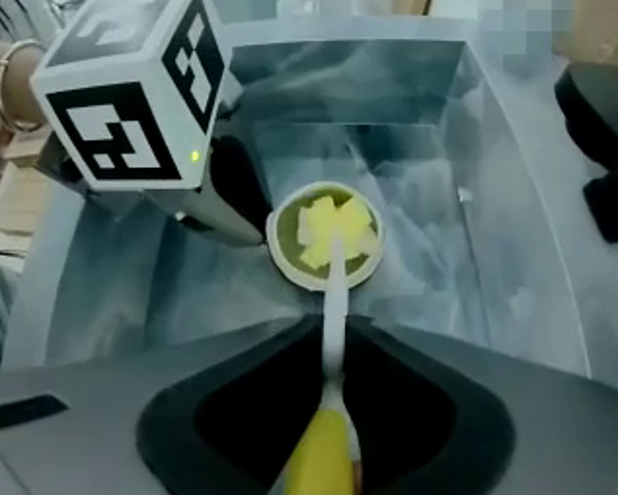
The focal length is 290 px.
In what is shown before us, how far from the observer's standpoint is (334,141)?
1.148 feet

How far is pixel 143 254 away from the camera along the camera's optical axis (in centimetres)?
28.6

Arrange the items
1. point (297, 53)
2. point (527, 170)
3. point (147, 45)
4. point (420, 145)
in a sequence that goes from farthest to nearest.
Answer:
point (420, 145) > point (297, 53) > point (527, 170) > point (147, 45)

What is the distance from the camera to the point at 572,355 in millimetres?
146

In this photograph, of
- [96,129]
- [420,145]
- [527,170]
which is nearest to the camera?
[96,129]

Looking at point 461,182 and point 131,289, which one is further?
point 461,182

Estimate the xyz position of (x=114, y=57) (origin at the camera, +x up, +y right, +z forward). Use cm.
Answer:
(6.5, -7.5, 8.4)

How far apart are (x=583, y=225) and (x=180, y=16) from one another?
26.7 cm

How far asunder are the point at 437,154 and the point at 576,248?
0.717ft

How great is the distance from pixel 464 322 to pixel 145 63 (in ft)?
1.039

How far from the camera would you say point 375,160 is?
0.337 m

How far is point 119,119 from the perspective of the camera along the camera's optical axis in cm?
10.3

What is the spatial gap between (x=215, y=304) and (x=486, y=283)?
265mm

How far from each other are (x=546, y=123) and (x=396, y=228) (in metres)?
0.180

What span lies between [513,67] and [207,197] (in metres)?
0.289

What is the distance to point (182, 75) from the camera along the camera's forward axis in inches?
4.17

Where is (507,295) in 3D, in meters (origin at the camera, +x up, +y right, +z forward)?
(-0.048, 0.166, 0.224)

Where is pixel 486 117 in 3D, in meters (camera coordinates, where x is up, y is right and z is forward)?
(0.112, 0.163, 0.221)

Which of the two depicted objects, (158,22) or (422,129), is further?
(422,129)

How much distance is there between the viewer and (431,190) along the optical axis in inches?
12.60

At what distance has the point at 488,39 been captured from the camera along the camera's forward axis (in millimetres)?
199

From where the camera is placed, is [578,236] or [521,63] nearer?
[578,236]

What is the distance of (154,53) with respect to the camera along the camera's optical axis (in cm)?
8.5
